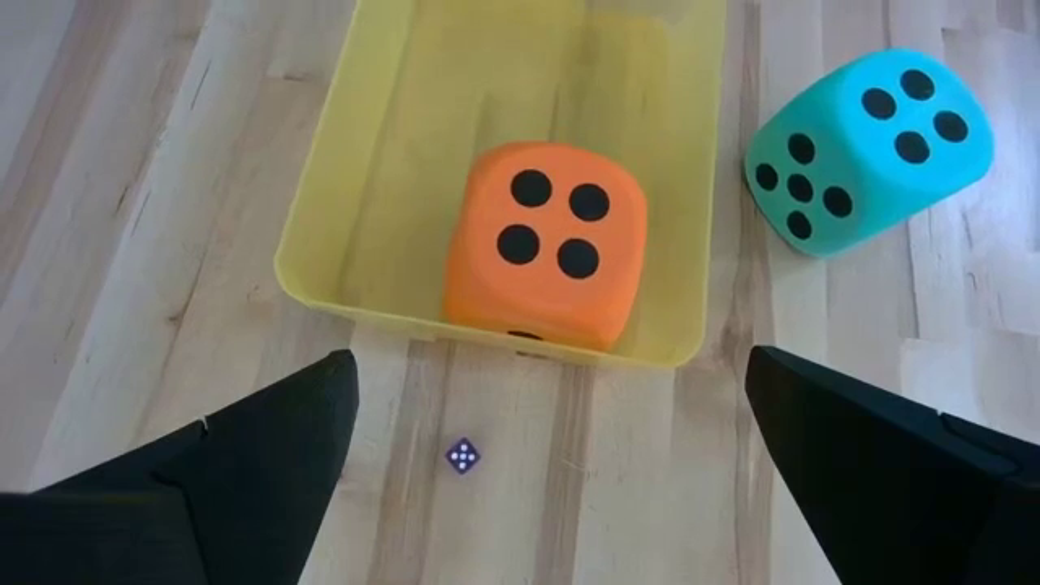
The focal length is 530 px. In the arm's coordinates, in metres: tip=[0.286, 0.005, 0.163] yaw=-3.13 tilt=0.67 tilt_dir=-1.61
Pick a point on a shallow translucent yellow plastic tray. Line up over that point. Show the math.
Shallow translucent yellow plastic tray: pixel (350, 228)
Spot straight below the gripper: (520, 430)
Gap right in the image: about -0.095 m
Gap up in the image: about 0.107 m
Image right, in the arm's axes = (cos(yaw), sin(yaw)) = (cos(-3.13), sin(-3.13)) = (-1.000, -0.012)
Image up, in the arm's axes = (-sin(yaw), cos(yaw)) = (0.012, -1.000)
Move = gap right * image right + gap up * image up = -0.095 * (-1.000, -0.012) + 0.107 * (0.012, -1.000) = (0.096, -0.106) m
New position = tip + move = (0.286, 0.005) + (0.096, -0.106) = (0.382, -0.101) m
Length of the move = sqrt(0.096^2 + (-0.106)^2) = 0.143 m
Lined up to begin with (within 0.02 m)? 0.143 >= 0.02, so no
